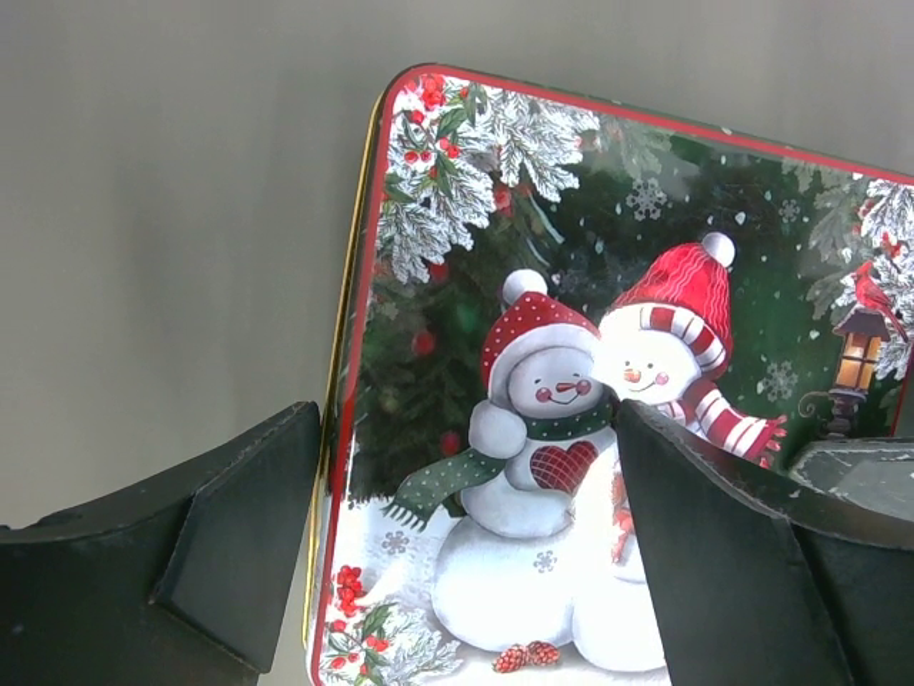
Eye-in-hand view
<question>Gripper aimed at the tray near column 566, row 256, within 1.6 cm?</question>
<answer>No</answer>
<question>From the tips of the fingers, how far forward along the approach axis is the tray near column 566, row 256 in cm?</question>
<answer>Approx. 3.7 cm</answer>
